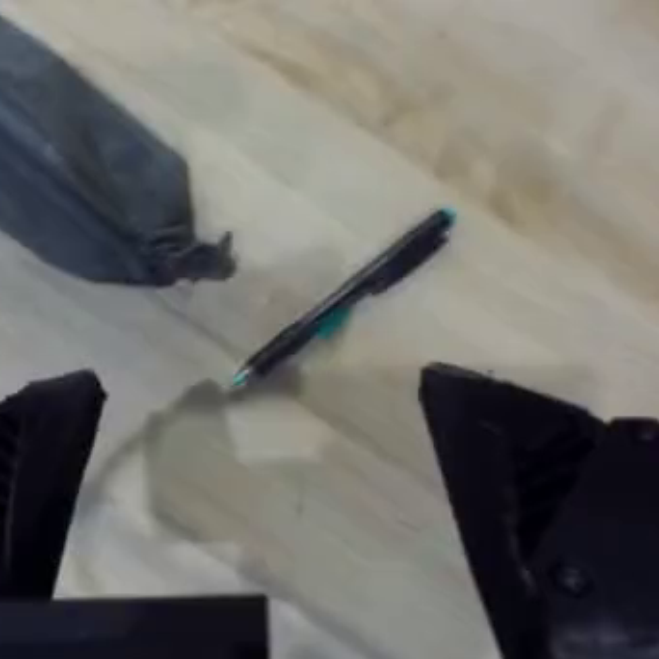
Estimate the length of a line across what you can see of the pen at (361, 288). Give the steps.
Actual size: about 14.0 cm
Endpoints: (235, 388), (455, 216)
Size in pixels = sqrt((455 - 235)^2 + (388 - 216)^2) = 279 px
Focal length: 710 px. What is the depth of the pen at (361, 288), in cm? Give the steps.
Distance from the camera = focal length * actual size / size in pixels = 710 * 14.0 / 279 = 35.6 cm
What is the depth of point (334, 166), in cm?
36.3
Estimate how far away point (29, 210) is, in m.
0.30
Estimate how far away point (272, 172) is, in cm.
36.3
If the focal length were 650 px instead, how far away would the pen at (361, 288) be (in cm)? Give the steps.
Distance from the camera = focal length * actual size / size in pixels = 650 * 14.0 / 279 = 32.6 cm
